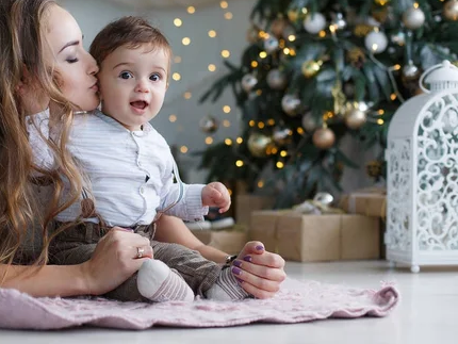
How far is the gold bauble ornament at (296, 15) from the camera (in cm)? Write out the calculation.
Endpoints: (287, 13), (307, 13)
Actual span ~ 6.8 cm
Apparent span = 307 - 287 = 20 px
Focal length ~ 920 px
Distance from the camera = focal length * actual span / apparent span = 920 * 6.8 / 20 = 312.8 cm
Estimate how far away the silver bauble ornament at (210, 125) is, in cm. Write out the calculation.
Endpoints: (200, 124), (218, 124)
Actual span ~ 7.2 cm
Apparent span = 218 - 200 = 18 px
Distance from the camera = focal length * actual span / apparent span = 920 * 7.2 / 18 = 368.0 cm
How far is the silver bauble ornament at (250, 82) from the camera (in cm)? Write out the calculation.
Endpoints: (249, 73), (249, 91)
Actual span ~ 6.6 cm
Apparent span = 91 - 73 = 18 px
Distance from the camera = focal length * actual span / apparent span = 920 * 6.6 / 18 = 337.3 cm
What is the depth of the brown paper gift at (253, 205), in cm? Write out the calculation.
Endpoints: (234, 206), (272, 206)
Actual span ~ 14.3 cm
Apparent span = 272 - 234 = 38 px
Distance from the camera = focal length * actual span / apparent span = 920 * 14.3 / 38 = 346.2 cm
